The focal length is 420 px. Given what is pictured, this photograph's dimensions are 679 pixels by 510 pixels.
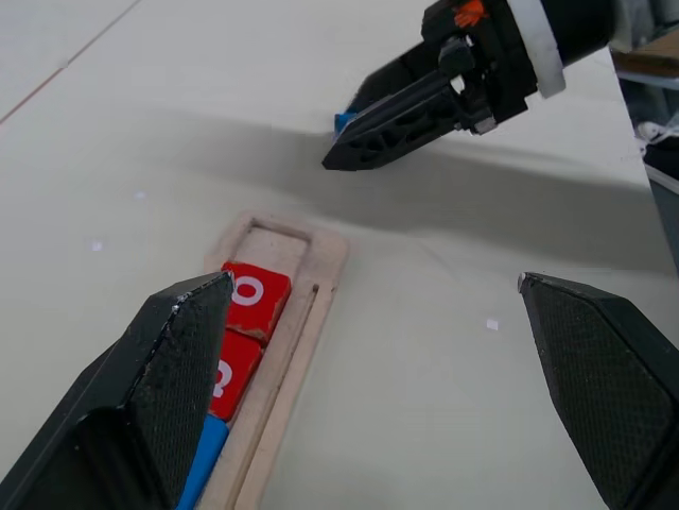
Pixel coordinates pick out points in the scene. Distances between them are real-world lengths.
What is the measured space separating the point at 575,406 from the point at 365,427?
3.78 inches

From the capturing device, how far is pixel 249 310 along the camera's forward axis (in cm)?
17.4

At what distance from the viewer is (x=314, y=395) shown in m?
0.17

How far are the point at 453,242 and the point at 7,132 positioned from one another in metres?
0.26

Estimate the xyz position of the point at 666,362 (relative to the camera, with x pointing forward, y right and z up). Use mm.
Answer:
(60, 48, -15)

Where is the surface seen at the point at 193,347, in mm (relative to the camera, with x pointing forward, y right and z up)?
(77, -27, -17)

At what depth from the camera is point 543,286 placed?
0.09m

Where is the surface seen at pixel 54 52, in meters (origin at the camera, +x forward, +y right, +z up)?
(0.283, -0.196, 0.141)

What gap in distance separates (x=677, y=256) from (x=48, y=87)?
0.38 meters

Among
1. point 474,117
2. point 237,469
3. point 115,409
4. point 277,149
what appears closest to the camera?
point 115,409

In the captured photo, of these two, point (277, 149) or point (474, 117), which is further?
point (277, 149)

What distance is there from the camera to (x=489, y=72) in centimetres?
17.4

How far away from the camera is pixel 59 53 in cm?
28.2

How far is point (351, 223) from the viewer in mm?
213

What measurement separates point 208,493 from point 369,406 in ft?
0.21

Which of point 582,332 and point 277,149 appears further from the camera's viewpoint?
point 277,149

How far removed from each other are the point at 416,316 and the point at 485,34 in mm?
119

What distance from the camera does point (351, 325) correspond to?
0.602ft

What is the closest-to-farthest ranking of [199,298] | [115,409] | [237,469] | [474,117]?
[115,409] < [199,298] < [237,469] < [474,117]

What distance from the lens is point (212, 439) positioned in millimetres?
146

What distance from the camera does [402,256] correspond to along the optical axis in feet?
0.66

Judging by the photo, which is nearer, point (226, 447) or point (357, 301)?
point (226, 447)
